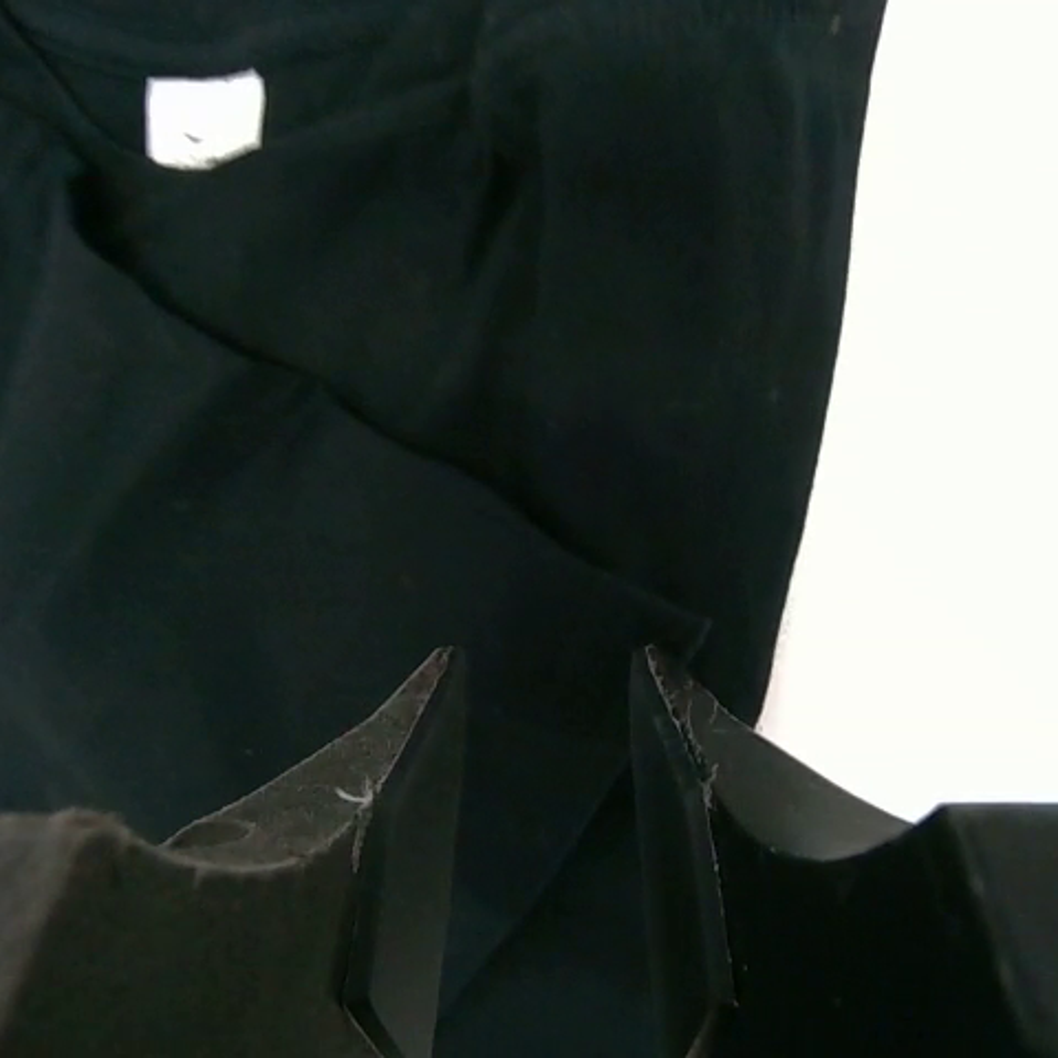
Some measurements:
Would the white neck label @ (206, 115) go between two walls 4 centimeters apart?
yep

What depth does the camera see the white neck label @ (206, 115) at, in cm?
17.5 centimeters from the camera.

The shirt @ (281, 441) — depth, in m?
I'd say 0.171 meters.

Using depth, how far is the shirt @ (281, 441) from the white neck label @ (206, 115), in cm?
roughly 6.9 centimeters

